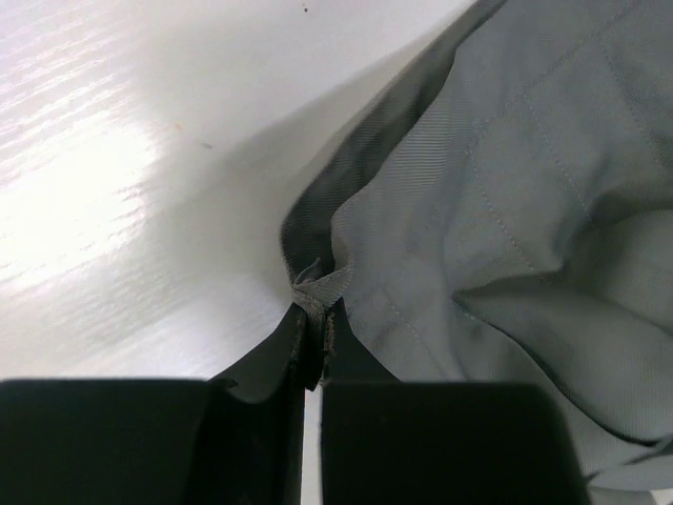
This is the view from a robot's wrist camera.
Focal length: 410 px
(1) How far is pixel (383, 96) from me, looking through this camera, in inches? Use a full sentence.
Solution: The camera sees pixel (383, 96) at a depth of 7 inches.
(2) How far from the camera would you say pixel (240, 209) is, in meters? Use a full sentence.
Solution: From the lens, pixel (240, 209) is about 0.17 meters away.
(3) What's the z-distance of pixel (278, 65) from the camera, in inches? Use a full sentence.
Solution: The z-distance from the camera to pixel (278, 65) is 6 inches.
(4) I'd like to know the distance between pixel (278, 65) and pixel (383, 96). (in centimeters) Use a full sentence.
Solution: Going straight from pixel (278, 65) to pixel (383, 96) covers 5 centimeters.
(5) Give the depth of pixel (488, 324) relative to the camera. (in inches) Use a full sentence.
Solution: The camera sees pixel (488, 324) at a depth of 8 inches.
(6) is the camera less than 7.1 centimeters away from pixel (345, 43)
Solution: No
